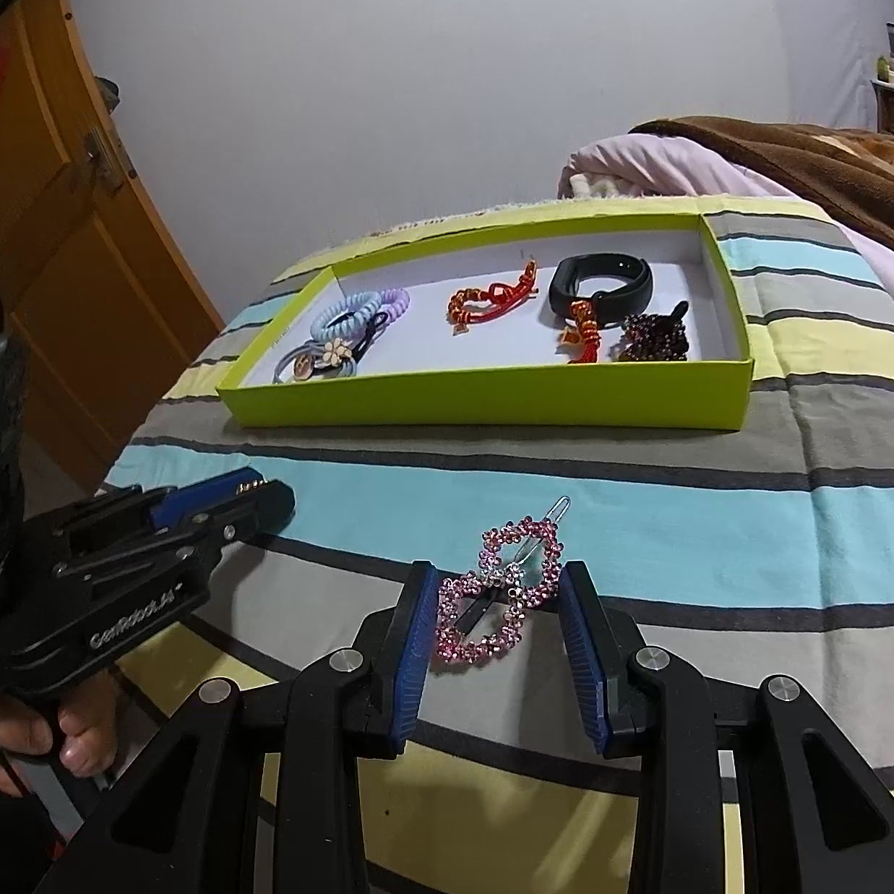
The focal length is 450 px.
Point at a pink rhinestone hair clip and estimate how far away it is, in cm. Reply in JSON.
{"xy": [491, 573], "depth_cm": 13.2}
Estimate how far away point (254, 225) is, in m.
1.04
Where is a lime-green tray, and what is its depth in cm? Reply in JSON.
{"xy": [696, 394], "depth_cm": 14.7}
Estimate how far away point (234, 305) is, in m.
1.22
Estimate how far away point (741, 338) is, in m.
0.15
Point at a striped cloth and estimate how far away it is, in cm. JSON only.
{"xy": [824, 544], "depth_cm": 11.6}
